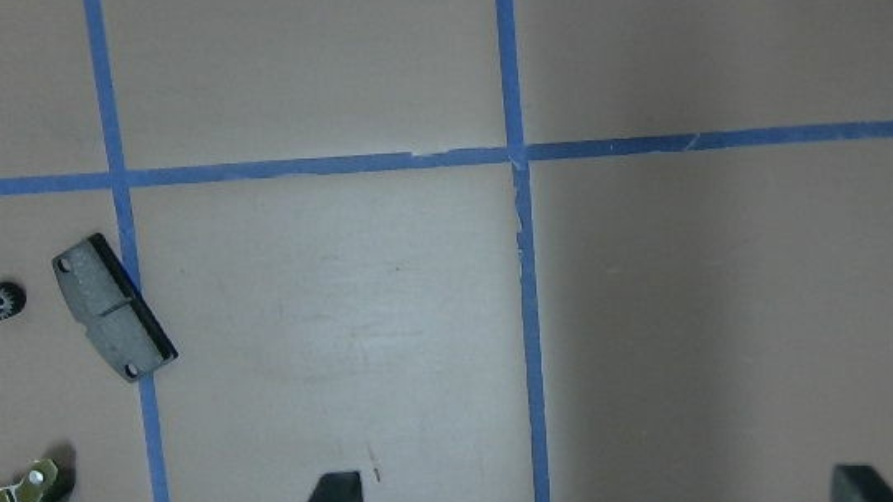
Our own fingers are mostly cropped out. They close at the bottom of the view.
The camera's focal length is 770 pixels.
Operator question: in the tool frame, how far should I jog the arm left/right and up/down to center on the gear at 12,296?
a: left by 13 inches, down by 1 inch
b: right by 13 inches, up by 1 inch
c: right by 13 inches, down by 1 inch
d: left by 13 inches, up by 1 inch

a

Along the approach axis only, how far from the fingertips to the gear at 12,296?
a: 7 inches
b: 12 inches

b

